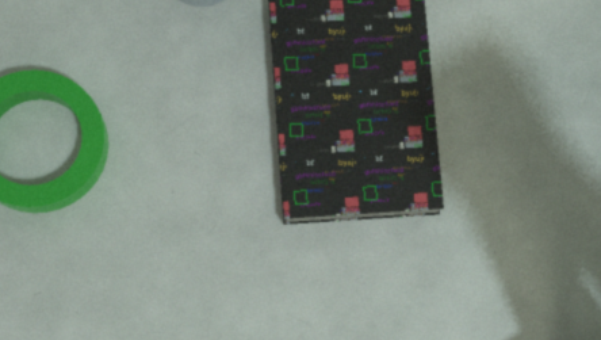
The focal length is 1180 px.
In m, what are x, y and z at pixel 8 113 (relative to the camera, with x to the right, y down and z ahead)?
(-0.233, -0.045, 0.971)

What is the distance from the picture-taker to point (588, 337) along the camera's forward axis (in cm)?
93.5

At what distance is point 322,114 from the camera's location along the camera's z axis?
3.113 feet

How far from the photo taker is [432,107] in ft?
3.123

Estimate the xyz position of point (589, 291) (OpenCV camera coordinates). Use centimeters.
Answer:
(23.6, 9.9, 94.4)

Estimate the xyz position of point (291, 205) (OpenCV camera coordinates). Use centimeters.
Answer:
(-0.7, 2.8, 93.1)

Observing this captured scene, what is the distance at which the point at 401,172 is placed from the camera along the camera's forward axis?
0.939 m

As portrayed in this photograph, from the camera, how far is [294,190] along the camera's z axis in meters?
0.934

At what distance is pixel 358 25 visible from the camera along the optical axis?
96.7 centimetres

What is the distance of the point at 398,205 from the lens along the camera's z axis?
0.933m

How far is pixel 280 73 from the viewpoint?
95.6 cm

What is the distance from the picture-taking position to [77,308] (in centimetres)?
93.5

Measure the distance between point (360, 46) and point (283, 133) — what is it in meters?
0.096
